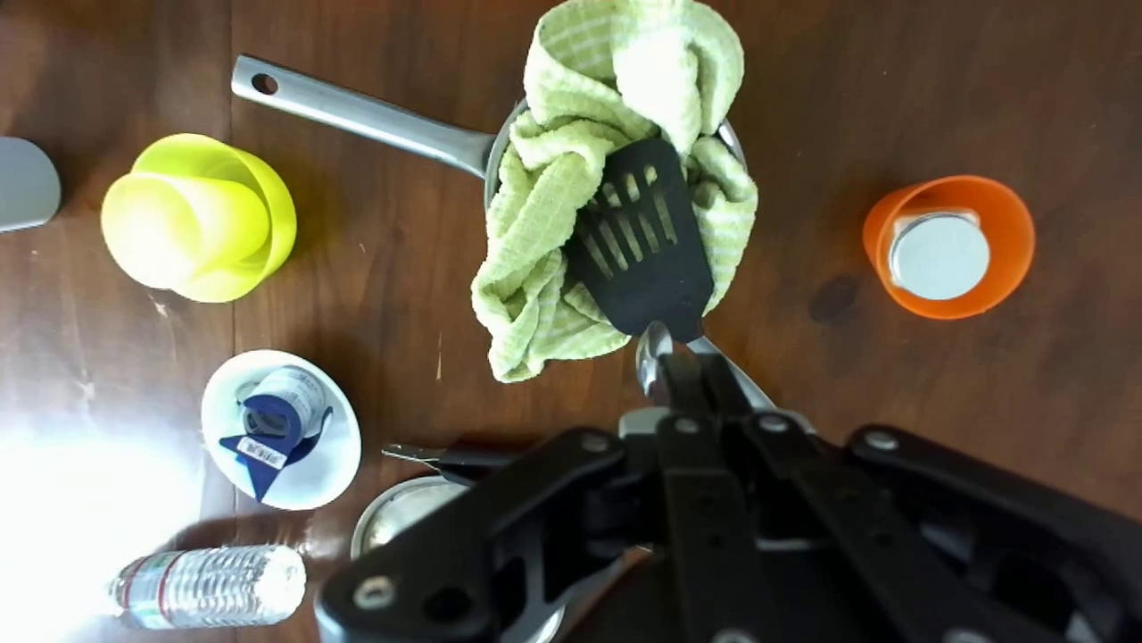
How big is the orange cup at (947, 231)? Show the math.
True span: about 7.8 cm
Opposite edges: (936, 180), (967, 316)
Apparent span = sqrt((967 - 936)^2 + (316 - 180)^2) = 139 px
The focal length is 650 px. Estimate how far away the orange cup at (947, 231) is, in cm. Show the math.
Depth = focal length * true span / apparent span = 650 * 7.8 / 139 = 36.5 cm
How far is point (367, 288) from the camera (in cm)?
51.3
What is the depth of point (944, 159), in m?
0.414
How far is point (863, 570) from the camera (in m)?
0.083
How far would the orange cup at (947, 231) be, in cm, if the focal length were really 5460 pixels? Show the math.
Depth = focal length * true span / apparent span = 5460 * 7.8 / 139 = 306.4 cm
